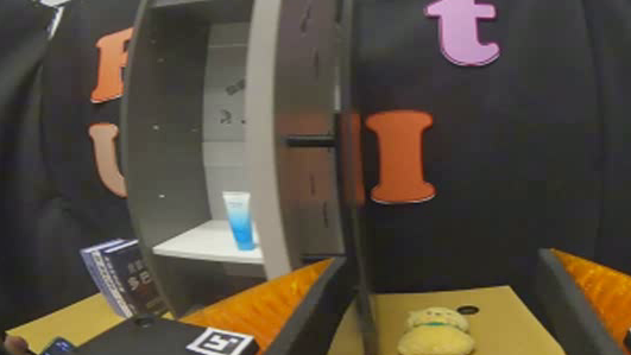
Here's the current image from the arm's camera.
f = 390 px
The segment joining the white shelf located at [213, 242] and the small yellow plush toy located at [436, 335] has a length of 48.5cm.
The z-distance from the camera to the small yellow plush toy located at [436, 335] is 71.3cm.
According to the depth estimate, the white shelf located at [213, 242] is 74.7cm from the camera.
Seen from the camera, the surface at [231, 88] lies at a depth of 89.3cm.
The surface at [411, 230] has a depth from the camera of 105.7cm.
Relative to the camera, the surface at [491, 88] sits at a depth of 95.7cm.
